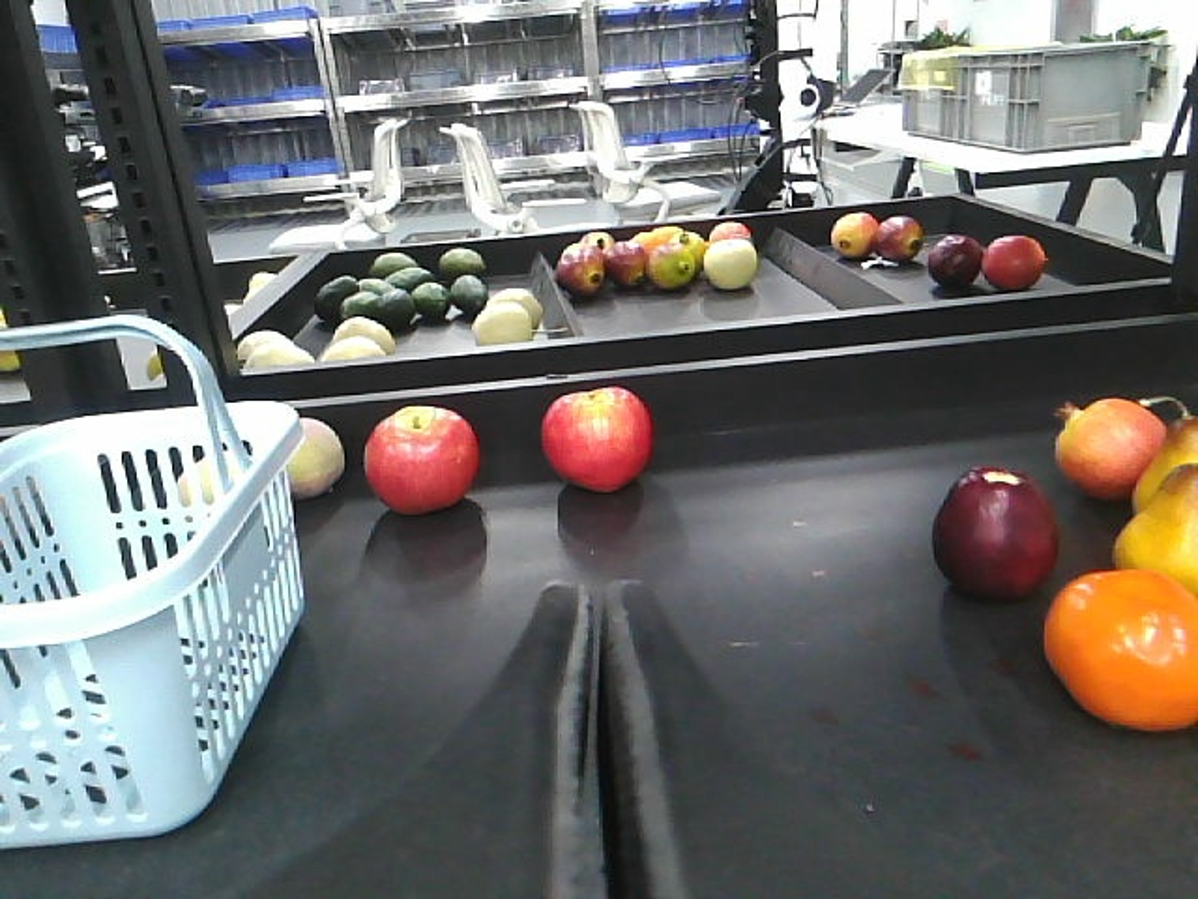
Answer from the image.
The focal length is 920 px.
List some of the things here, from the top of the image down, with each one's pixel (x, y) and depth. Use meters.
gray plastic crate: [1081, 94]; 2.071 m
red apple: [725, 229]; 1.573 m
red apple: [852, 235]; 1.530 m
red apple: [899, 238]; 1.469 m
red apple: [955, 261]; 1.297 m
red apple: [1009, 263]; 1.250 m
red apple: [626, 263]; 1.480 m
green avocado: [384, 265]; 1.586 m
red apple: [579, 266]; 1.442 m
black display tray: [803, 296]; 1.371 m
green avocado: [328, 300]; 1.404 m
red apple: [598, 441]; 0.781 m
orange fruit: [1105, 446]; 0.698 m
red apple: [418, 459]; 0.768 m
red apple: [994, 532]; 0.583 m
white plastic basket: [150, 575]; 0.419 m
orange fruit: [1124, 643]; 0.476 m

